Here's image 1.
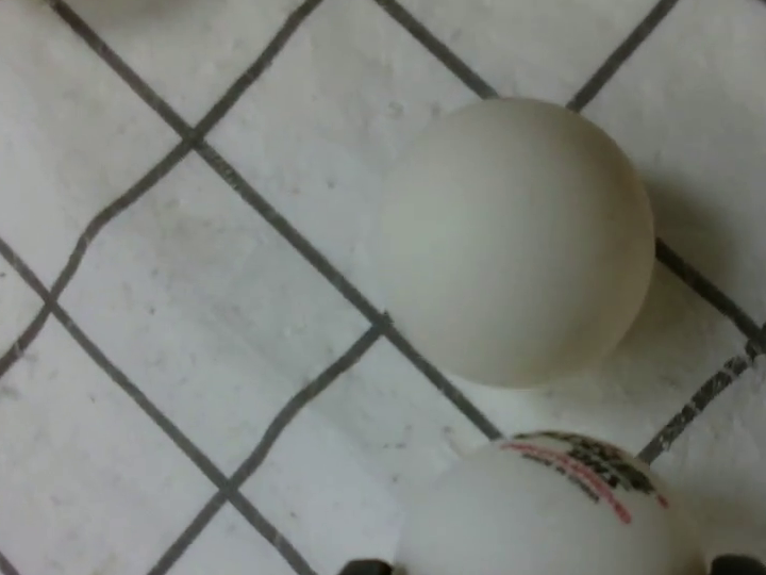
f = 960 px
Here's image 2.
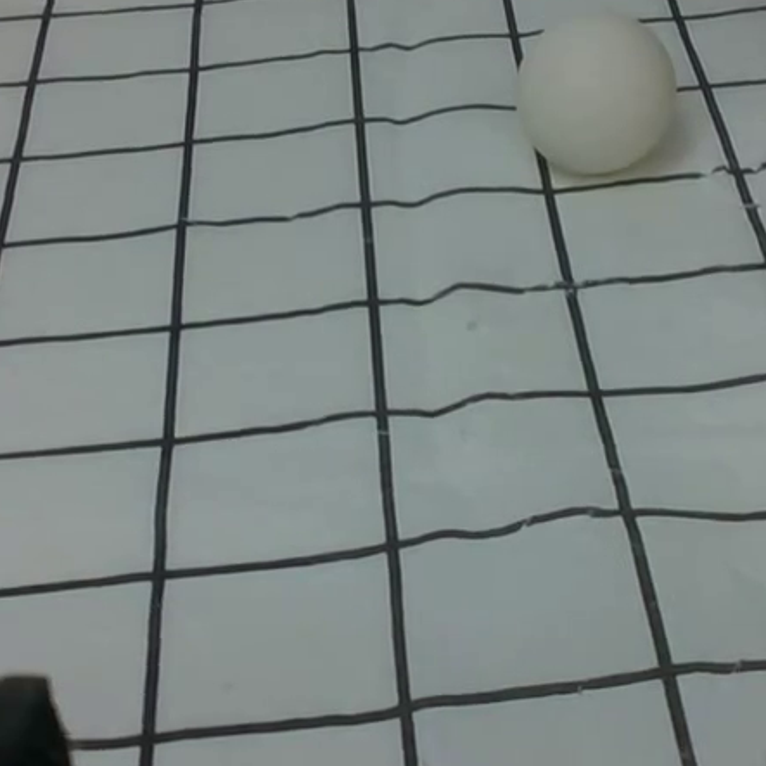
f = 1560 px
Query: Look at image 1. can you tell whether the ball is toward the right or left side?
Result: right
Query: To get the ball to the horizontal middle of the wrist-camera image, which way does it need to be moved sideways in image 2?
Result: left
